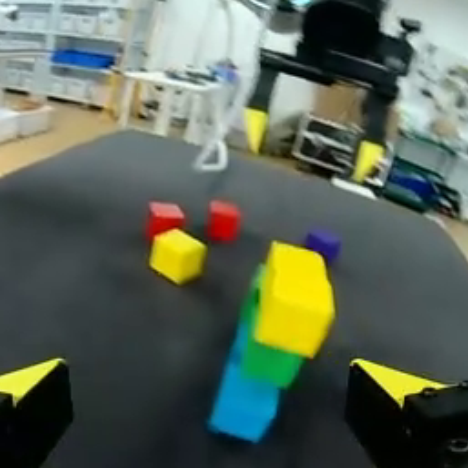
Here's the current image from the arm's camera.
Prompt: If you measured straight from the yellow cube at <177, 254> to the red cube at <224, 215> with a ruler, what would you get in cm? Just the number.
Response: 10.7

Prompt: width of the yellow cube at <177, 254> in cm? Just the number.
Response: 4.7

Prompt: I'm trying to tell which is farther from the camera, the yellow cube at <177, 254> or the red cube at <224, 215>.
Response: red cube

